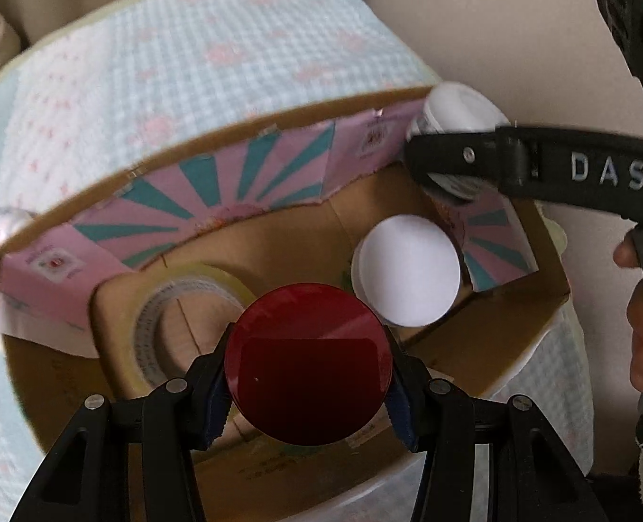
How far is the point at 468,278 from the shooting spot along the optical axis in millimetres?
214

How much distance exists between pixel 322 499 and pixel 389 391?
4.9cm

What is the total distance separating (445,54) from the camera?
0.440 meters

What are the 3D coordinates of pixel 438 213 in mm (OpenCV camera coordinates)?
(97, -39, 226)

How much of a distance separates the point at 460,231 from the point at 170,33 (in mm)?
383

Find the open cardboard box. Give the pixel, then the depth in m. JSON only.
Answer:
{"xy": [541, 256], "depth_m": 0.143}

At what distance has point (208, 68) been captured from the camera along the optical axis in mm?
228

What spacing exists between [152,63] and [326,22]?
215 millimetres

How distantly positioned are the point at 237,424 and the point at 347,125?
195mm

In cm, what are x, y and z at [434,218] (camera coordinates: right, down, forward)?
(9.2, -3.4, 22.4)

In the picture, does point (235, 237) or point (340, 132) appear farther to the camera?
point (235, 237)

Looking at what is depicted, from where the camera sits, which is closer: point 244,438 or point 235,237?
point 244,438

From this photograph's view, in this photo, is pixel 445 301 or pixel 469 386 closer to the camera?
pixel 469 386

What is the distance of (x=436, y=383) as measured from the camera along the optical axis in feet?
0.254

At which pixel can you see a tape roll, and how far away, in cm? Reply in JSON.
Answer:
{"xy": [177, 312], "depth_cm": 17.4}

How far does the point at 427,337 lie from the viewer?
0.189m

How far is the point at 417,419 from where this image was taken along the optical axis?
6.8 centimetres

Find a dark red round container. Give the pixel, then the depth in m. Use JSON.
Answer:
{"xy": [309, 362], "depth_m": 0.081}

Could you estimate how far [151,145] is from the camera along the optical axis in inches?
7.89

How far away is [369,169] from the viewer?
21.7 cm

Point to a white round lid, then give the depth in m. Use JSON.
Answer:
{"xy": [409, 270], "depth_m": 0.147}
